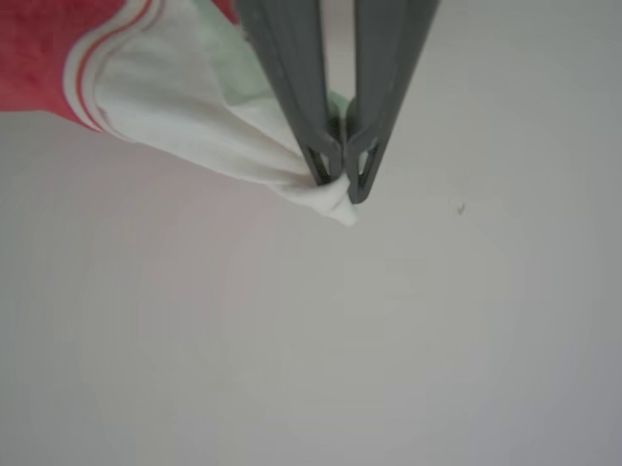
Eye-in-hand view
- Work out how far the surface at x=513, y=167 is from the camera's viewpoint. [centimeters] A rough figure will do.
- ~30 centimeters
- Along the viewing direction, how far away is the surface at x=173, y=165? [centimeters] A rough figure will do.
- ~28 centimeters
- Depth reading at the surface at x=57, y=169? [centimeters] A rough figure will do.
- ~30 centimeters
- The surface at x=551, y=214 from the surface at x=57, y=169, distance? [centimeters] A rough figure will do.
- ~47 centimeters
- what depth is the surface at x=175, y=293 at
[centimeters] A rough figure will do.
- ~34 centimeters
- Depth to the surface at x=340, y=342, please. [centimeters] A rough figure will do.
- ~32 centimeters
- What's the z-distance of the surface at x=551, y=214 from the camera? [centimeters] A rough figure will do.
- ~29 centimeters
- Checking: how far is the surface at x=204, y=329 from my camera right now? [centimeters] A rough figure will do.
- ~34 centimeters
